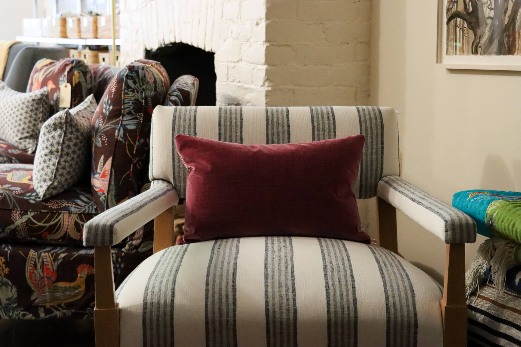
How long is the chair backrest near (276, 133) in actual size? A rough figure will do. Reply in plain English. Answer: The estimate for the length of the chair backrest near (276, 133) is 0.6 m.
The floral patterned cushion near (126, 139) — how long is it? A rough figure will do. Reply in plain English. Answer: The true length of the floral patterned cushion near (126, 139), not its pixel size, is 0.5 m.
Please report the distance between the lens and the small patterned pillow near (64, 149). A rough figure will do. Reply in plain English. Answer: Measured from the camera, the small patterned pillow near (64, 149) is 2.3 m away.
